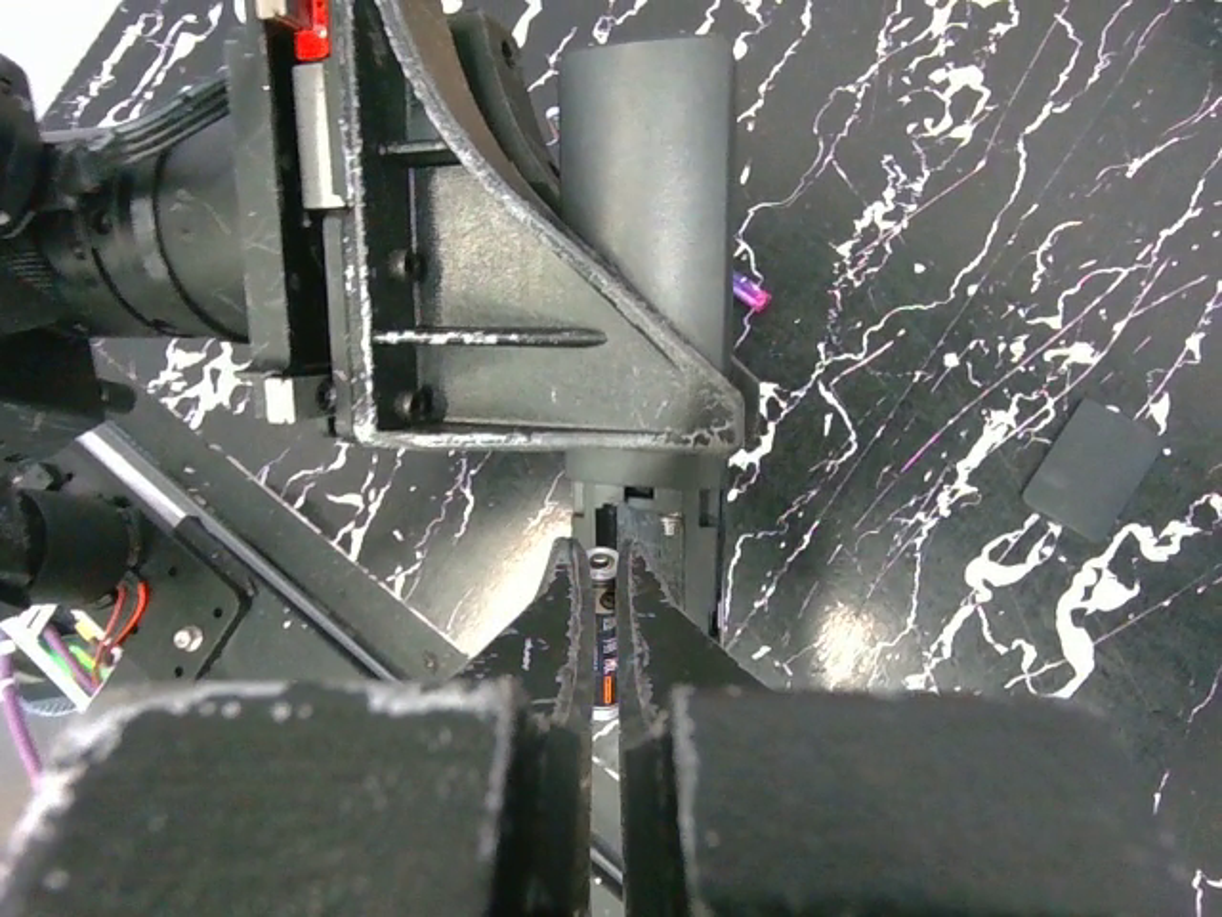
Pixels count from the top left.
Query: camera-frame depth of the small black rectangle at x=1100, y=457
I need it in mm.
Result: 330 millimeters
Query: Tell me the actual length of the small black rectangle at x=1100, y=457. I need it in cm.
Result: 5.5 centimeters
